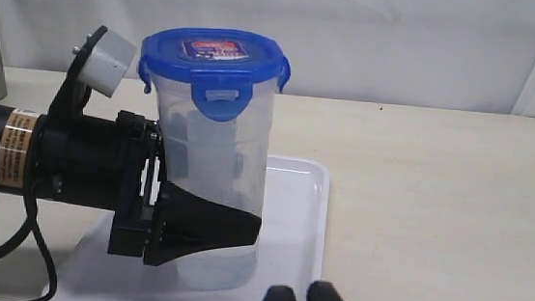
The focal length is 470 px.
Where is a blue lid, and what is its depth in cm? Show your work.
Pixel: (207, 58)
Edges: (138, 71), (288, 78)
Size in pixels = sqrt((288 - 138)^2 + (78 - 71)^2) = 150 px
True size: about 8.9 cm
Depth = focal length * true size / size in pixels = 470 * 8.9 / 150 = 27.9 cm
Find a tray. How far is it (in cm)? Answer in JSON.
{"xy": [110, 294], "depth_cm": 36.5}
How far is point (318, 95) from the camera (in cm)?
72.7
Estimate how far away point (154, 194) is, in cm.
33.3
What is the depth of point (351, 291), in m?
0.389
